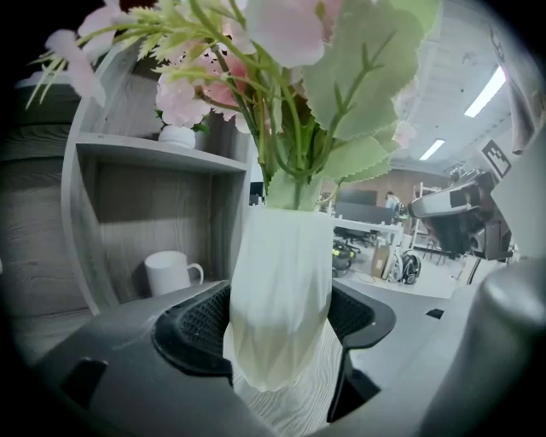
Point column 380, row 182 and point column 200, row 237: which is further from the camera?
Point column 380, row 182.

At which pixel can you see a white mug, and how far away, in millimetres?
column 170, row 271, 189 mm

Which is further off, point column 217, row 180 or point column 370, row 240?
Point column 370, row 240 lies farther out.

